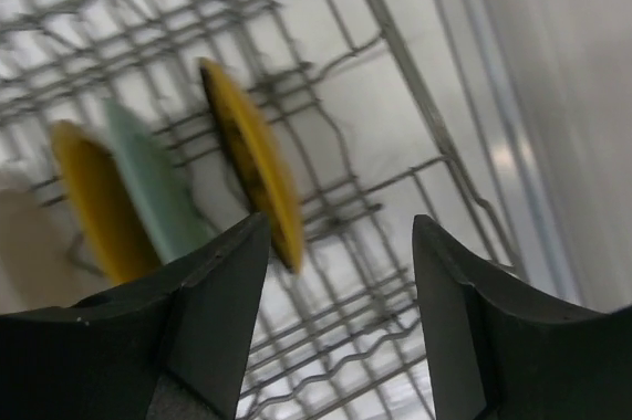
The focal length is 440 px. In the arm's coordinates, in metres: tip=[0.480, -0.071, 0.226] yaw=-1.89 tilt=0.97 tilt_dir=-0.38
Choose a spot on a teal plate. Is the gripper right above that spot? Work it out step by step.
Teal plate: at (141, 171)
Where the gripper would land: (328, 215)
Offset right in the image ≈ -0.101 m
Offset up in the image ≈ 0.024 m
Image right, in the arm's axes = (cos(yaw), sin(yaw)) = (cos(-1.89), sin(-1.89)) = (-0.314, -0.949)
Image up, in the arm's axes = (-sin(yaw), cos(yaw)) = (0.949, -0.314)
Move = offset right × image right + offset up × image up = -0.101 × (-0.314, -0.949) + 0.024 × (0.949, -0.314) = (0.054, 0.088) m
Goal = tip + move = (0.480, -0.071) + (0.054, 0.088) = (0.534, 0.017) m
Distance to move = √(0.054² + 0.088²) = 0.103 m
Lined up (within 0.02 m)? 0.103 ≥ 0.02, so no
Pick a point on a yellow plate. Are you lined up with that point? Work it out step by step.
Yellow plate: at (118, 240)
Where the gripper would land: (328, 215)
Offset right in the image ≈ -0.108 m
Offset up in the image ≈ -0.011 m
Image right, in the arm's axes = (cos(yaw), sin(yaw)) = (cos(-1.89), sin(-1.89)) = (-0.314, -0.949)
Image up, in the arm's axes = (-sin(yaw), cos(yaw)) = (0.949, -0.314)
Move = offset right × image right + offset up × image up = -0.108 × (-0.314, -0.949) + (-0.011) × (0.949, -0.314) = (0.023, 0.106) m
Goal = tip + move = (0.480, -0.071) + (0.023, 0.106) = (0.503, 0.035) m
Distance to move = √(0.023² + 0.106²) = 0.108 m
Lined up (within 0.02 m)? 0.108 ≥ 0.02, so no
